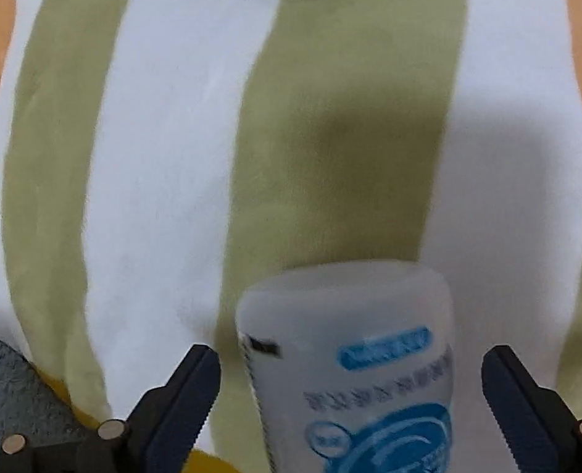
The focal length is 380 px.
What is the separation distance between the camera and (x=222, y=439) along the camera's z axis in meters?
0.144

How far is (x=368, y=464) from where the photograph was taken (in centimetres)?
8.6

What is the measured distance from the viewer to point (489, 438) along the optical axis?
0.402 feet

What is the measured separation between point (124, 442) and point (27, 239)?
12.8 cm

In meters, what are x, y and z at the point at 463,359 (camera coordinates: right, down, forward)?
(0.061, 0.045, 0.121)

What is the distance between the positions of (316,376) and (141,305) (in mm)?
84

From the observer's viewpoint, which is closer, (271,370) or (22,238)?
(271,370)

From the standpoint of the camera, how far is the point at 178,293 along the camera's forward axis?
5.37 inches

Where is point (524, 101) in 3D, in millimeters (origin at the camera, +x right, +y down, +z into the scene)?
(77, -47, 105)

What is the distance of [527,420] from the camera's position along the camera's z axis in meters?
0.069

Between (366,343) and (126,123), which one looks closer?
(366,343)

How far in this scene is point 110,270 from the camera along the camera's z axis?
141mm

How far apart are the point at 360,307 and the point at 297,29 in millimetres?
92

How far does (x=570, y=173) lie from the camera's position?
0.347 ft

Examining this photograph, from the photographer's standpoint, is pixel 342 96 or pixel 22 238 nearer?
pixel 342 96

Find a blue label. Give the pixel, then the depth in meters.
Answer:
(357,393), 0.086 meters

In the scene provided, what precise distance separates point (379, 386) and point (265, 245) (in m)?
0.061

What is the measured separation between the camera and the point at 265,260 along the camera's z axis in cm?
12.8
